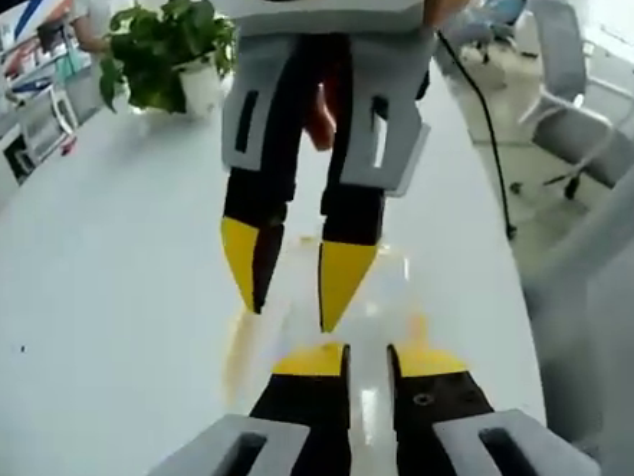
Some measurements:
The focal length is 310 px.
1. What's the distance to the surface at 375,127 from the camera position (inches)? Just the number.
4.3
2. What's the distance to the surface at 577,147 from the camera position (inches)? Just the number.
30.1
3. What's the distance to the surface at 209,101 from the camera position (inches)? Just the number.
21.4
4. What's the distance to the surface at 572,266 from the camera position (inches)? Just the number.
7.6
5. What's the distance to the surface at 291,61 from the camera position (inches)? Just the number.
4.4
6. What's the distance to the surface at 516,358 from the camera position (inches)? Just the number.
7.8
